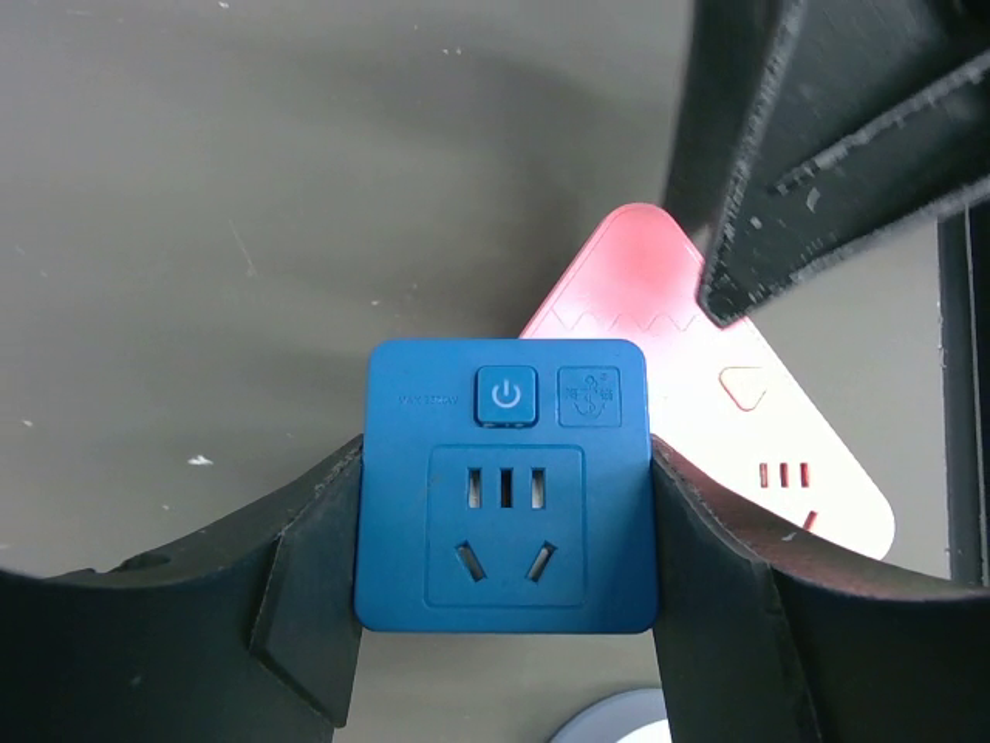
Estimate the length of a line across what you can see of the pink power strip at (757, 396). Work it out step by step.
Physical size: about 11.6 cm
Edge pixels: (575, 260), (875, 484)
Apparent size = sqrt((875 - 575)^2 + (484 - 260)^2) = 374 px
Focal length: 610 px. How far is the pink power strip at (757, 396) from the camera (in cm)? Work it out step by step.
Distance = focal length * physical size / apparent size = 610 * 11.6 / 374 = 18.9 cm
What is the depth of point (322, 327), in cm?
20.7
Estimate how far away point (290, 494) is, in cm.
10.4
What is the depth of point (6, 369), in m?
0.183
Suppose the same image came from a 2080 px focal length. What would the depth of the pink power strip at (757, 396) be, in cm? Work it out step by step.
Distance = focal length * physical size / apparent size = 2080 * 11.6 / 374 = 64.5 cm
